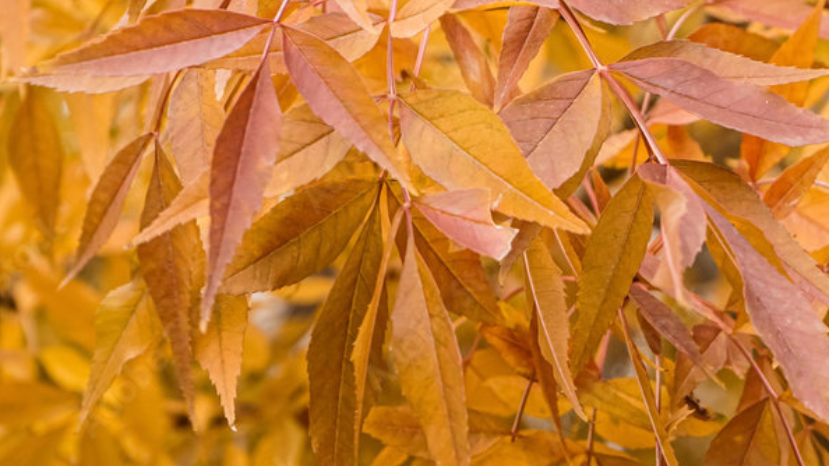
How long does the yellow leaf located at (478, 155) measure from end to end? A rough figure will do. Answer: Roughly 0.06 meters
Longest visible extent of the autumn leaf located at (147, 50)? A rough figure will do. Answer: Roughly 0.06 meters
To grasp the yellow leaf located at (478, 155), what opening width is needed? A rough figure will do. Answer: Roughly 0.02 meters
